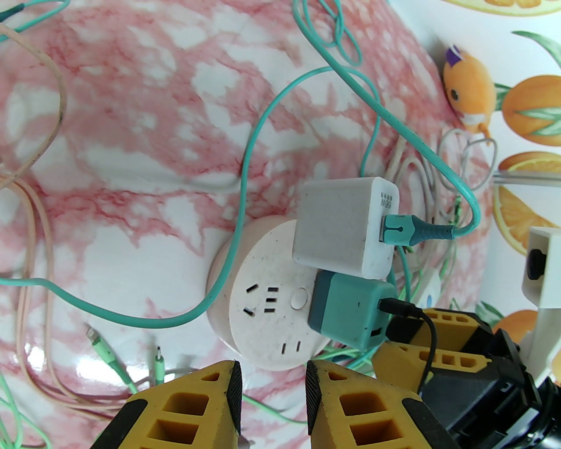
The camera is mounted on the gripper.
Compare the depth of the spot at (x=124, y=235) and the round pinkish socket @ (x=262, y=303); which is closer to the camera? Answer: The spot at (x=124, y=235) is in front.
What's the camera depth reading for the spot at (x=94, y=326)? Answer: The depth is 13.2 cm.
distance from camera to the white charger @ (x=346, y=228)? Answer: Close to 14.4 cm.
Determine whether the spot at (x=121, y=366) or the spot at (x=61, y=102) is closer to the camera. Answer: The spot at (x=61, y=102) is closer to the camera.
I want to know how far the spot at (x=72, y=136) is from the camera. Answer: Somewhere near 11.8 cm.
